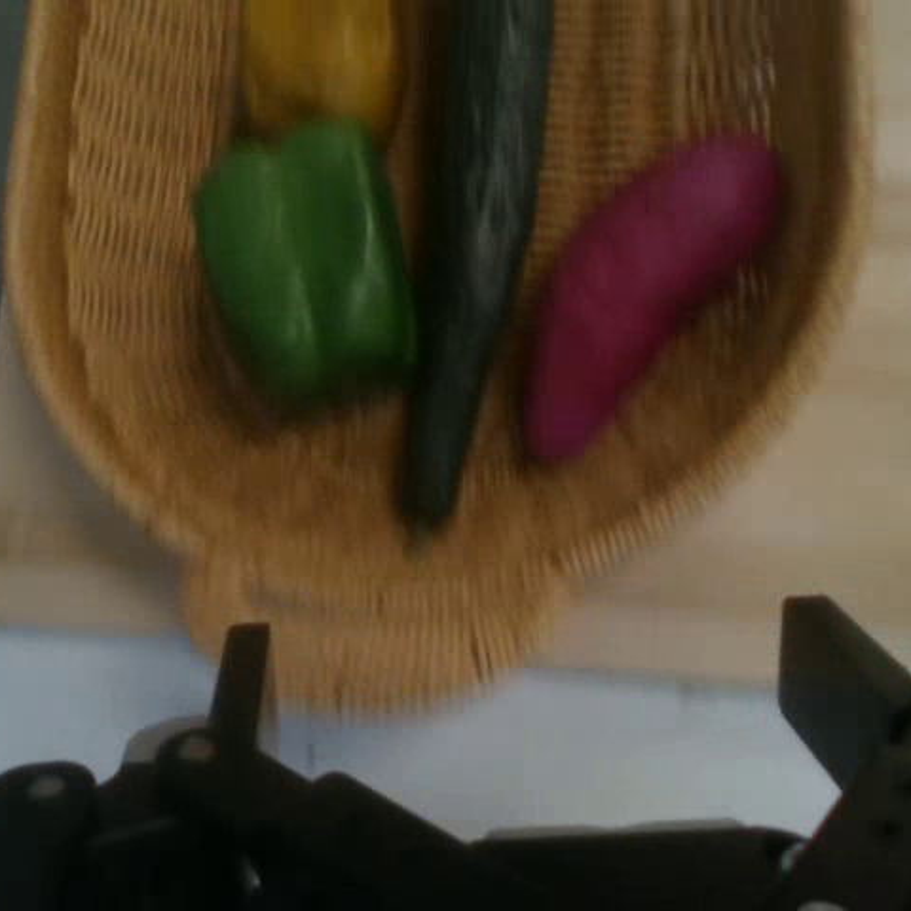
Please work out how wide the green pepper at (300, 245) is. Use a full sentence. The span of the green pepper at (300, 245) from edge to edge is 61 mm.
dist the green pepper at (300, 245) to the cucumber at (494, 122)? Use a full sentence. The 3D distance between the green pepper at (300, 245) and the cucumber at (494, 122) comes to 75 mm.
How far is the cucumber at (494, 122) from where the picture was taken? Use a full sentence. From the viewpoint of this photo, the cucumber at (494, 122) is 370 mm away.
